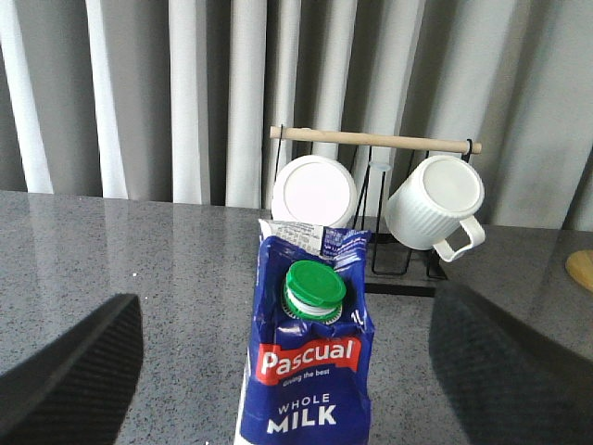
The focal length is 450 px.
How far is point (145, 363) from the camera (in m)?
0.415
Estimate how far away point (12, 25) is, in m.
0.593
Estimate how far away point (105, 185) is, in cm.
70.4
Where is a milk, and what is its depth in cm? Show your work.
Position in the image: (310, 372)
Edges: (251, 331), (371, 346)
Apparent size = √((371 - 251)² + (346 - 331)²) = 121 px
Actual size ≈ 5.7 cm
Depth = focal length · actual size / apparent size = 450 · 5.7 / 121 = 21.2 cm
